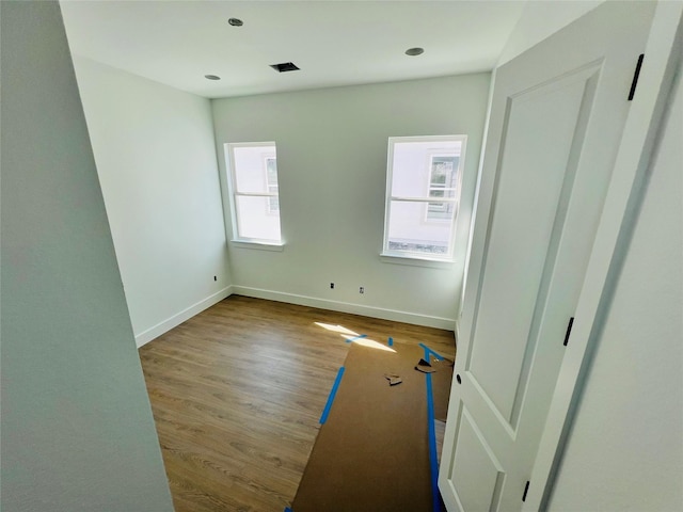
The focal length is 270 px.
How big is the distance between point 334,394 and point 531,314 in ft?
6.25

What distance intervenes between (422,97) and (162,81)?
2.74m

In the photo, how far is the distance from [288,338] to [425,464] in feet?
6.10

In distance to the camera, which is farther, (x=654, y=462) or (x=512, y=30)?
(x=512, y=30)

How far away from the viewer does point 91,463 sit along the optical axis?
67 cm

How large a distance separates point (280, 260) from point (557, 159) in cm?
347

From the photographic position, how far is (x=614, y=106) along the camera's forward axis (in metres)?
0.62

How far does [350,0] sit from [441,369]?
3.00 meters

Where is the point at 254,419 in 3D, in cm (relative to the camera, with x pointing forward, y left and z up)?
(210, 68, -129)

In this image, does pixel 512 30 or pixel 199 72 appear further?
pixel 199 72

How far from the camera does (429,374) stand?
2.61m

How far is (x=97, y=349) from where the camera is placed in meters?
0.67

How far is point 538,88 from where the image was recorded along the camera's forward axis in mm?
857

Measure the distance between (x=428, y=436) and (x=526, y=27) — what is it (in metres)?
2.73

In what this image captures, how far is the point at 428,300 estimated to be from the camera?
3326mm

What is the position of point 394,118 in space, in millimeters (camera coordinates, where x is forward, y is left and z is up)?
(2895, -573, 1487)

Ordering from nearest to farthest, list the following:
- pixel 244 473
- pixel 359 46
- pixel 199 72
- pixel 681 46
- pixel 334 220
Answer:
pixel 681 46
pixel 244 473
pixel 359 46
pixel 199 72
pixel 334 220

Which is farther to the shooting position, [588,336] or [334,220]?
[334,220]

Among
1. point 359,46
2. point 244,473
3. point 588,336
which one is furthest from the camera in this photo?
point 359,46

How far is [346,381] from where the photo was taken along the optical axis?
2500mm

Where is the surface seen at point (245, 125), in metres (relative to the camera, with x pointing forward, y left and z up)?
(3.45, 1.23, 1.69)

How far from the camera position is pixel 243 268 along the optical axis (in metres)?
4.12

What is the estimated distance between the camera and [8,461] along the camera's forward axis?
0.51m
